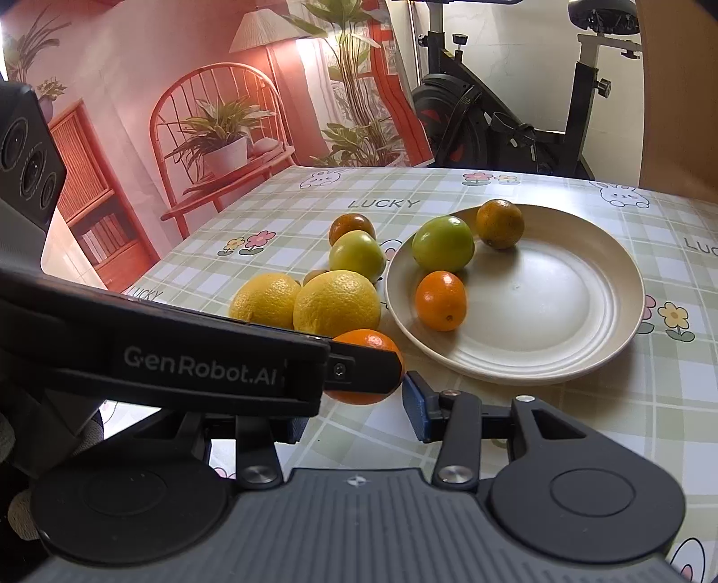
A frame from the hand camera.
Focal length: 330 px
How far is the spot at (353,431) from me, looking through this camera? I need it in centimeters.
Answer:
18.1 cm.
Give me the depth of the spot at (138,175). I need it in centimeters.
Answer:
70.4 cm.
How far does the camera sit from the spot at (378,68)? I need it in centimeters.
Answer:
97.9 cm.
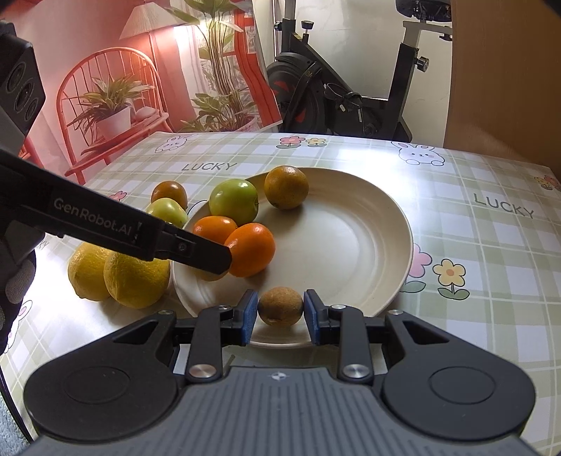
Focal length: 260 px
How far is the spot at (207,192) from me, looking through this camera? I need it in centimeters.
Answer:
31.3 cm.
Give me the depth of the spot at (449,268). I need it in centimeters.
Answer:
17.8 cm.
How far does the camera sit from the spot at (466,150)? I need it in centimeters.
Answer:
41.9 cm.
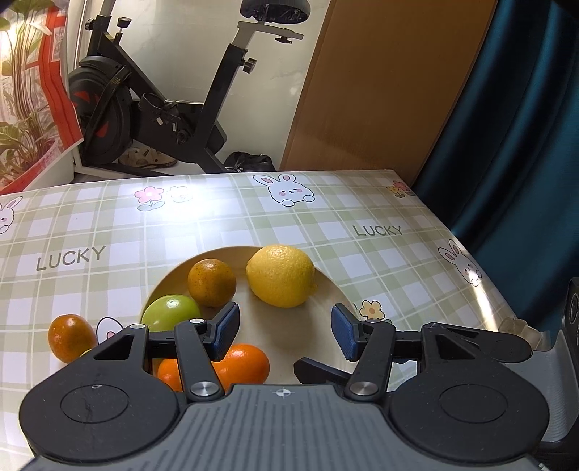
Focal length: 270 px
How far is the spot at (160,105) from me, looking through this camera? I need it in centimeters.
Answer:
65.6 cm.
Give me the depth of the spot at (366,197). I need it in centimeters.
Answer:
43.2 cm.
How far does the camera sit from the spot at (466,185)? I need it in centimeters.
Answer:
46.4 cm.
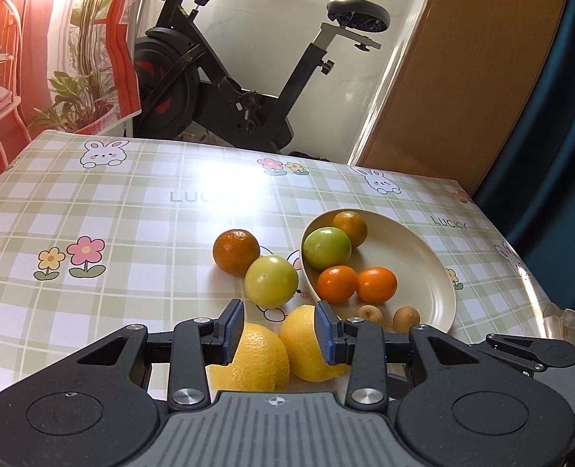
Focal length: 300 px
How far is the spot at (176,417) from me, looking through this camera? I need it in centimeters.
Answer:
5.2 cm.
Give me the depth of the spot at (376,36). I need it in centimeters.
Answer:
97.0 cm.
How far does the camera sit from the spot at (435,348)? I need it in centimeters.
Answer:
8.2 cm.
